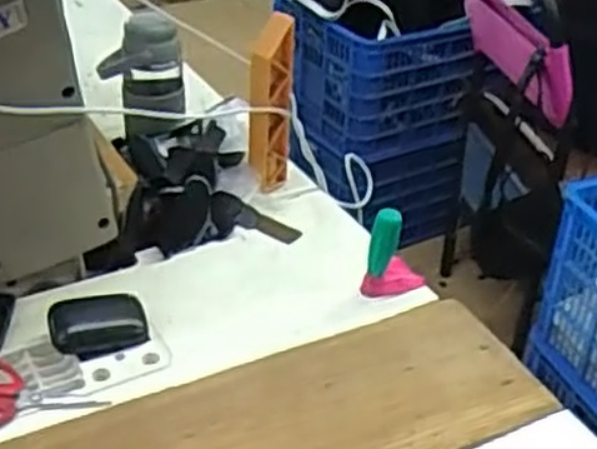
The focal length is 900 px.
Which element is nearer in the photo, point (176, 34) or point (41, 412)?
point (41, 412)

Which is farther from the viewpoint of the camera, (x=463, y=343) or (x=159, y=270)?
(x=159, y=270)

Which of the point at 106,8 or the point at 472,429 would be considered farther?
the point at 106,8

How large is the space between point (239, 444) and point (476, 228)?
1.417 metres

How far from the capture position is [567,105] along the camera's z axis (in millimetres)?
1717

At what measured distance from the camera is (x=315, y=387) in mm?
792

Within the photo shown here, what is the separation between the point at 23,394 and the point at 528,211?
4.294 ft

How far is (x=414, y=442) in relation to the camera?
74.2 cm

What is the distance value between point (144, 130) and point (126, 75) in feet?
0.236

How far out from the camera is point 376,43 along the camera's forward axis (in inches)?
88.24

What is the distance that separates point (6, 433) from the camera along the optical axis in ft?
2.432

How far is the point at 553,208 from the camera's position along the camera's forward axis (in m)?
1.833

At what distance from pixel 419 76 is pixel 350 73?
197mm

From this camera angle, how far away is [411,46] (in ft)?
7.516

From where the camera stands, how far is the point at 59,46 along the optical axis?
77.2cm

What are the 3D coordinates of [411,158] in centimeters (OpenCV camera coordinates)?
(31.6, -18.5, 249.5)

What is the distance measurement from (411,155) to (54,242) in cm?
169.1

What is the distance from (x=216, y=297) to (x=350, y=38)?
4.630 feet

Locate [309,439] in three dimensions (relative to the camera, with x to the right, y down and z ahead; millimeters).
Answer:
(9, 173, 734)

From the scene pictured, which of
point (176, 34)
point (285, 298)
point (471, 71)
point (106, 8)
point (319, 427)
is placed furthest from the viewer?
point (471, 71)

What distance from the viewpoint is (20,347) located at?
840mm

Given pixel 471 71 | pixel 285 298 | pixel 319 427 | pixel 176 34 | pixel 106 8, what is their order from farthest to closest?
pixel 471 71, pixel 106 8, pixel 176 34, pixel 285 298, pixel 319 427

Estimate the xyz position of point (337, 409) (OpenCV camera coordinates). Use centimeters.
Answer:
(3.4, 15.7, 76.8)
